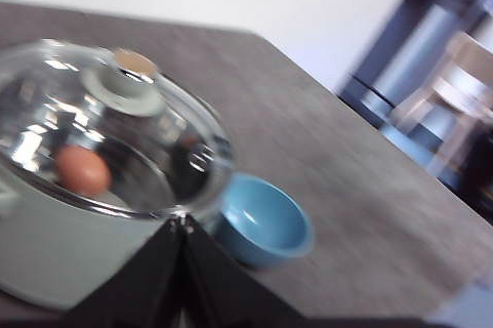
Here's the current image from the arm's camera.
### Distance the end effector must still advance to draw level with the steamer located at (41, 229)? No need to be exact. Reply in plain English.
About 0.17m.

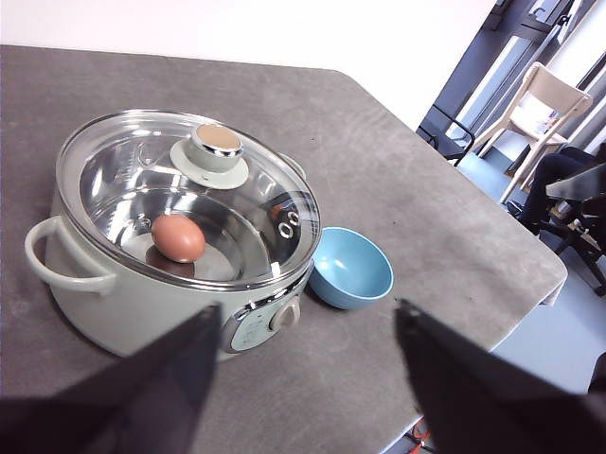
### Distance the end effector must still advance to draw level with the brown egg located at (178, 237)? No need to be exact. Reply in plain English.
About 0.27m.

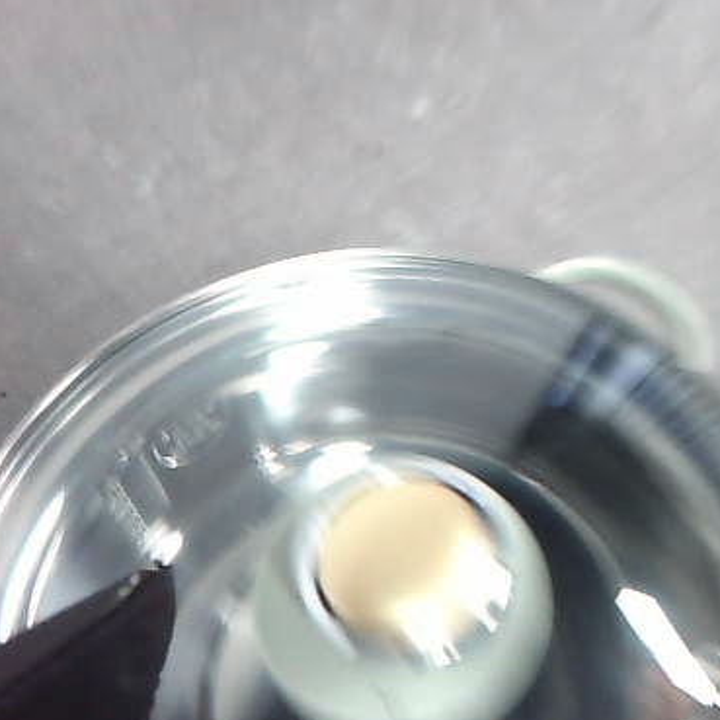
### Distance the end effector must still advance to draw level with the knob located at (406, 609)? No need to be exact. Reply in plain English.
About 0.05m.

